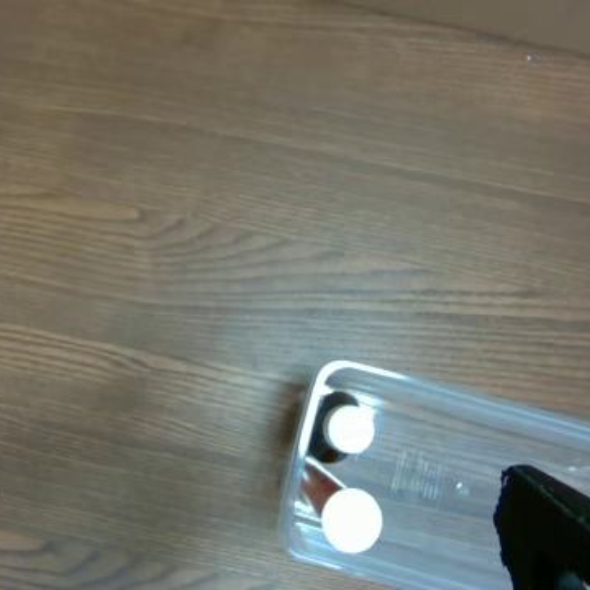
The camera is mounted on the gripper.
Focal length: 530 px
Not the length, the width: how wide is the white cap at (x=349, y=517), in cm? Around 3.4 centimeters
